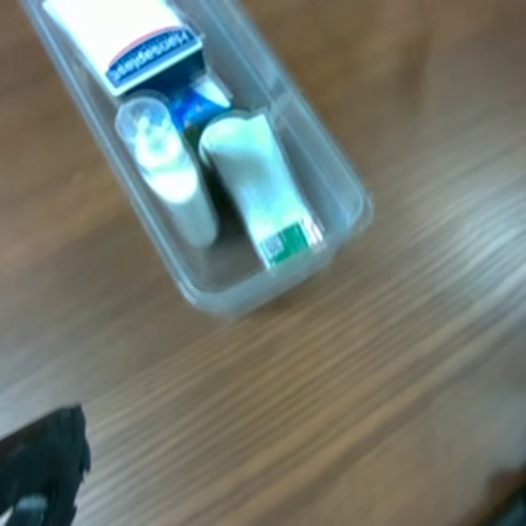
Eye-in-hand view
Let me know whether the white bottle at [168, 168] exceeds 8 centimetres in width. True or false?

False.

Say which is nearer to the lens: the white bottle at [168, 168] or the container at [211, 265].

The white bottle.

